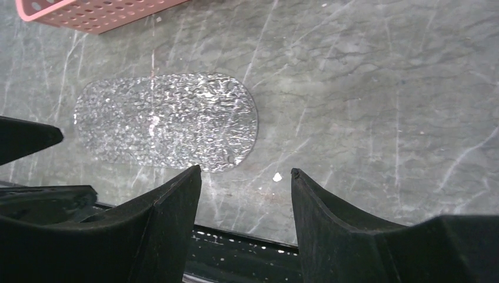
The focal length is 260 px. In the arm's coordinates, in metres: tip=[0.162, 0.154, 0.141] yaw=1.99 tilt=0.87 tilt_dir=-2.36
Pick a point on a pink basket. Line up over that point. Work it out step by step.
Pink basket: at (89, 16)
Going straight down, the gripper lands at: (297, 149)
Offset right in the picture ~ -0.235 m
Offset up in the picture ~ 0.152 m
Picture right, in the arm's axes = (cos(yaw), sin(yaw)) = (cos(1.99), sin(1.99)) = (-0.407, 0.913)
Picture up, in the arm's axes = (-sin(yaw), cos(yaw)) = (-0.913, -0.407)
Move = offset right * picture right + offset up * picture up = -0.235 * (-0.407, 0.913) + 0.152 * (-0.913, -0.407) = (-0.043, -0.276) m
Target = tip + move = (0.162, 0.154) + (-0.043, -0.276) = (0.119, -0.122) m
Length of the move = sqrt((-0.043)**2 + (-0.276)**2) = 0.279 m
Already lined up (within 0.02 m)? 0.279 >= 0.02, so no
